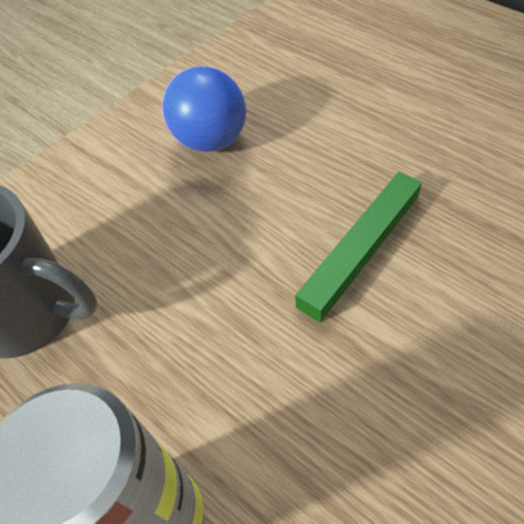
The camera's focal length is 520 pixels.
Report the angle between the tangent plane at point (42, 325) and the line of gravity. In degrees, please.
4
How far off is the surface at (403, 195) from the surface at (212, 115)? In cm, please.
15.7
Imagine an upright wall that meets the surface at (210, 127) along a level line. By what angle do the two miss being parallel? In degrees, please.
14
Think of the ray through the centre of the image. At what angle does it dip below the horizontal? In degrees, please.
55
